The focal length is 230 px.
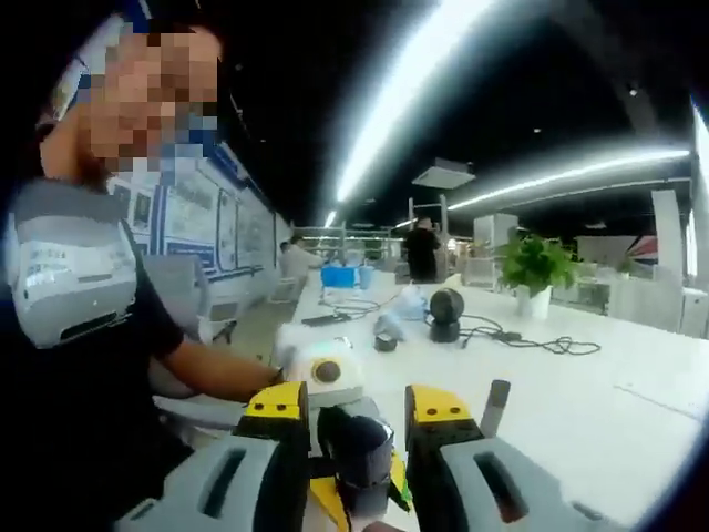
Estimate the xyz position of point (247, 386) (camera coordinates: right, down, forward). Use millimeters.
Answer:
(-174, 167, 285)

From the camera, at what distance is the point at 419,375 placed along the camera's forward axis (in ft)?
1.324

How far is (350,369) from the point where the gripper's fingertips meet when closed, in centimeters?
8.5

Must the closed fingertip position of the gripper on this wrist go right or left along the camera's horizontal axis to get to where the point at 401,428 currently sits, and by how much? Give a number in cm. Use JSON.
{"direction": "right", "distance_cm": 3.6}

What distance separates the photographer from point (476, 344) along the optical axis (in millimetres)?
543

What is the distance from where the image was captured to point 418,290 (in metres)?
0.868

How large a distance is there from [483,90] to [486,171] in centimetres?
211.9

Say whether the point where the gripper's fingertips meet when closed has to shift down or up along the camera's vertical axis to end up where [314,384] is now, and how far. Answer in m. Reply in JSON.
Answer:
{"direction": "down", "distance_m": 0.042}

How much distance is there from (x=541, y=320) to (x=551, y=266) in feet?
0.701

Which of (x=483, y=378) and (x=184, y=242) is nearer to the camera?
(x=483, y=378)

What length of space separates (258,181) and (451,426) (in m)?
4.923

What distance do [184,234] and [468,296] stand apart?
91.52 inches

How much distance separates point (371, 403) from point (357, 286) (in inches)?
51.33

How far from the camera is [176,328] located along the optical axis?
292 millimetres

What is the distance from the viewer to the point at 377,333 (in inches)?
24.32

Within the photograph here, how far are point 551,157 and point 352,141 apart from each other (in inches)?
124.18

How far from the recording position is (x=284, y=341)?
20.4 cm

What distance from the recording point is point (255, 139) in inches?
111.01

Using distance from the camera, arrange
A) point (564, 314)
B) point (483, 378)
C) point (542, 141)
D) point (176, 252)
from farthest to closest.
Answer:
1. point (542, 141)
2. point (176, 252)
3. point (564, 314)
4. point (483, 378)

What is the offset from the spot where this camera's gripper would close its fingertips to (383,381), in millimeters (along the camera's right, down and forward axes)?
(21, 138, 256)

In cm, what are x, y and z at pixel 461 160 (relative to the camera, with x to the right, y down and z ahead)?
(159.7, -188.1, 334.6)

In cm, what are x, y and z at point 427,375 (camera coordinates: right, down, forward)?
(11.7, 19.4, 40.4)

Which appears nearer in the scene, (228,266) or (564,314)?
(564,314)

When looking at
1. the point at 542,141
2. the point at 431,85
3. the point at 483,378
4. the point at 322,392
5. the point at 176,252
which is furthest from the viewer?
the point at 542,141

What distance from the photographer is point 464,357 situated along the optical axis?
1.537 feet

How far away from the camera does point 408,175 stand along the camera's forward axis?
4.302 meters

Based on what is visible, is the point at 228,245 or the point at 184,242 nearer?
the point at 184,242
